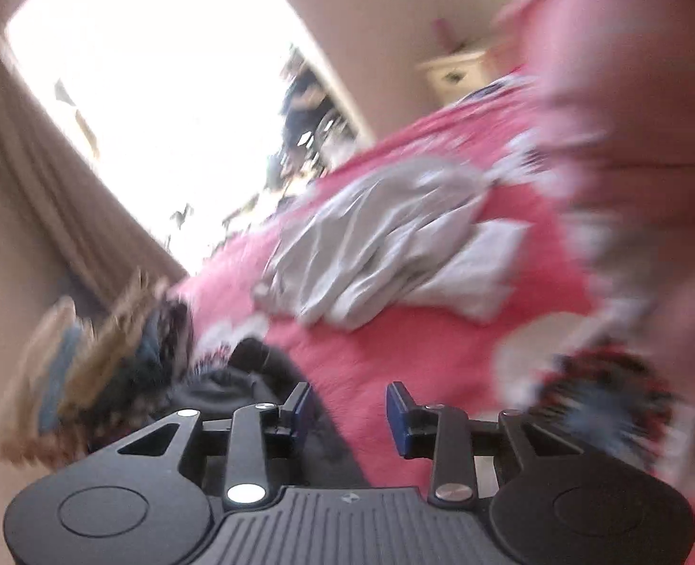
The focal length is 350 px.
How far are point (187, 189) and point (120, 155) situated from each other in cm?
64.1

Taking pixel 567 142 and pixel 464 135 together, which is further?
pixel 464 135

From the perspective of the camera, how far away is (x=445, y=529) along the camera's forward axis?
0.044m

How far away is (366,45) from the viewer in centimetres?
140.5

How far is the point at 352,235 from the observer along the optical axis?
1.436ft

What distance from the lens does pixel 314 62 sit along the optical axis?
62.99 inches

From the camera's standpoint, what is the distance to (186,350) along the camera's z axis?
0.543 meters

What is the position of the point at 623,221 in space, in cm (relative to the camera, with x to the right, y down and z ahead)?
(11.4, -2.8, 11.3)

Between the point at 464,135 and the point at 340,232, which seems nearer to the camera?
the point at 340,232

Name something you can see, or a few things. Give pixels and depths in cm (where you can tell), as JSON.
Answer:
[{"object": "bright window", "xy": [140, 99]}, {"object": "pale grey-white garment", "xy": [378, 247], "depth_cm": 40.0}, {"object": "bedspread", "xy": [401, 351], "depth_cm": 30.2}, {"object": "cream nightstand", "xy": [454, 75], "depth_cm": 119.6}]

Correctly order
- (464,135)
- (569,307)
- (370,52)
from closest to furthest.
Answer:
(569,307)
(464,135)
(370,52)

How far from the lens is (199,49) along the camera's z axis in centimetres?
186.1

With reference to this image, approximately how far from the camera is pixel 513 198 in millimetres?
383

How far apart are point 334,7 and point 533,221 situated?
1.586m

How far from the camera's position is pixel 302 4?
1.280 m

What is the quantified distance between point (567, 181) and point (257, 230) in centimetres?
75.7

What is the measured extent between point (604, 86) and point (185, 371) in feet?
1.915

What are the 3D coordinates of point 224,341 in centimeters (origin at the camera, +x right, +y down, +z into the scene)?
(-18.6, 8.7, 50.7)
